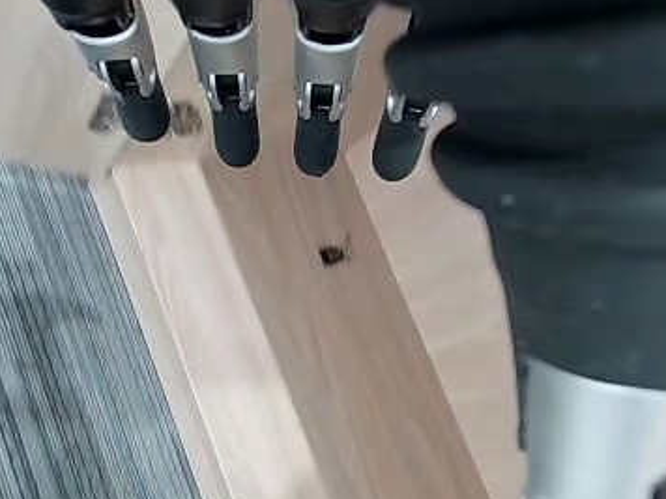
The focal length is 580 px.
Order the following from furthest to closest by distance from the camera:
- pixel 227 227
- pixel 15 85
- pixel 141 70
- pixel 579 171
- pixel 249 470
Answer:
1. pixel 227 227
2. pixel 249 470
3. pixel 15 85
4. pixel 141 70
5. pixel 579 171

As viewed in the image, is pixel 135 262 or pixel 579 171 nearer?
pixel 579 171

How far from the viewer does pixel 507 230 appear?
2.60 inches

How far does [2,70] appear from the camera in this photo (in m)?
0.442

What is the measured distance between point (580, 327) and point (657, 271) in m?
0.010

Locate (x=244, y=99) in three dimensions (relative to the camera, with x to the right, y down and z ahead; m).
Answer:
(-0.025, -0.042, 0.167)

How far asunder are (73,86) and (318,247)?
0.321m

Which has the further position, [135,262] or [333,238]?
[333,238]

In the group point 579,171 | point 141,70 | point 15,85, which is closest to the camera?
point 579,171

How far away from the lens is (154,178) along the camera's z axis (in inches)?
23.69

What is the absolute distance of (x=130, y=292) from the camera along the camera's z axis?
592 millimetres

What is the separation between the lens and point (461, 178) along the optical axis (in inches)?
2.65

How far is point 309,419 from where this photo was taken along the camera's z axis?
1.963 ft

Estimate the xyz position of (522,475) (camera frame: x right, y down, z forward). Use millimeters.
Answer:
(215, 258, 672)

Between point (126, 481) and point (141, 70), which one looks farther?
point (126, 481)

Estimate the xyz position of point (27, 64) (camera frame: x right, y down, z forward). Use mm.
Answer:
(-233, -141, 442)

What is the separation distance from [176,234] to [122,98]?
0.447m

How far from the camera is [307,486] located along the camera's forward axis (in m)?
0.569

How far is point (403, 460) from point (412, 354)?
0.434 feet

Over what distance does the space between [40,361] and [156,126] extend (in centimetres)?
43.1

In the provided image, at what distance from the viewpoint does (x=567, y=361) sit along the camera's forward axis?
70 mm

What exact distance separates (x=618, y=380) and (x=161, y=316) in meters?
0.532

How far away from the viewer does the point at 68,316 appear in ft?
1.802
